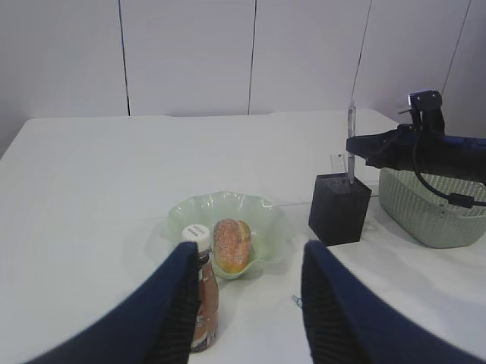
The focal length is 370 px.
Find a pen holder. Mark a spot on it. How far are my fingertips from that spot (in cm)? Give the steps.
Where the fingertips would meet: at (250, 267), depth ≈ 12.0 cm
Pen holder: at (339, 201), depth ≈ 63.1 cm
Forward = object depth − fingertip depth = 63.1 − 12.0 = 51.1 cm
Right of the fingertips ≈ 16.0 cm
Down from the fingertips ≈ 2.2 cm
Total distance = √(forward² + right² + down²) = √(51.1² + 16.0² + 2.2²) = 53.6 cm
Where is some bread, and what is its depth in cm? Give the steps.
Pixel: (231, 235)
Opposite edges: (232, 219), (232, 273)
Apparent size = 273 − 219 = 54 px
True size ≈ 8.9 cm
Distance = focal length × true size ÷ apparent size = 370 × 8.9 ÷ 54 = 61.0 cm
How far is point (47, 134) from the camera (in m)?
1.055
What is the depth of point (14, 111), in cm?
113.1
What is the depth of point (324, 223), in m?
0.666
